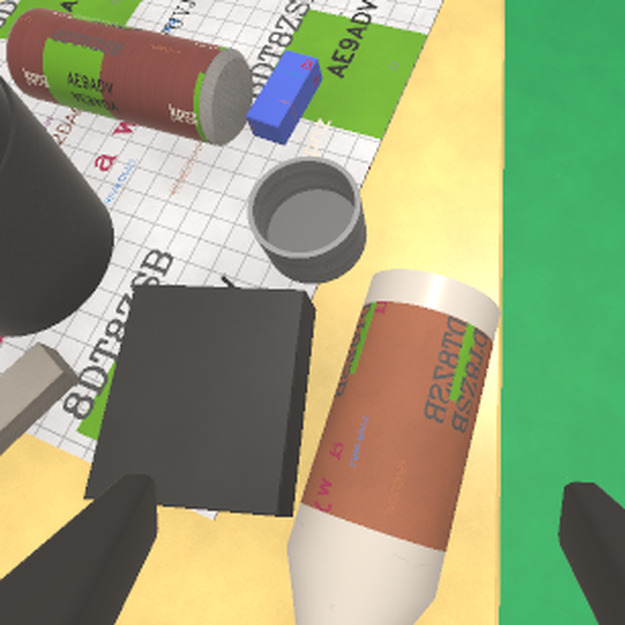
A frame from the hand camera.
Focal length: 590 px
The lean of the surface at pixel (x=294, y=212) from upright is 89°.
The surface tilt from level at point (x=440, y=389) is 27°.
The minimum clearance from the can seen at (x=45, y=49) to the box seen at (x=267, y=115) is 0.006 m.
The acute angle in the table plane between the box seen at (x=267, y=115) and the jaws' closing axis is 66°.
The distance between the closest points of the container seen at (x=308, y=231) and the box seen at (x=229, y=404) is 0.014 m.
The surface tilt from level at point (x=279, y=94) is 1°.
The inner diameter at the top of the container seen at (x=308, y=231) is 0.050 m.
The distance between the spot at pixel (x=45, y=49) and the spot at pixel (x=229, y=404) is 0.223 m.
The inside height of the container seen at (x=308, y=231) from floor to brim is 0.028 m.
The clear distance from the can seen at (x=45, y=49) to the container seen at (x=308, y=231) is 0.045 m.
